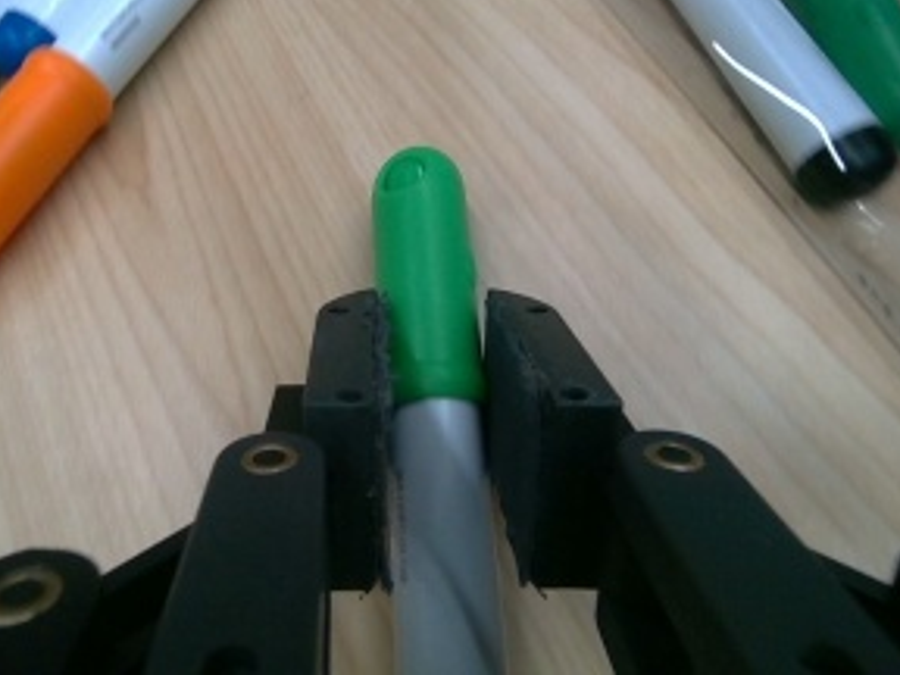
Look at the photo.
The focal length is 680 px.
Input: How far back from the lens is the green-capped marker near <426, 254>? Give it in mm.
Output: Roughly 97 millimeters from the viewpoint.
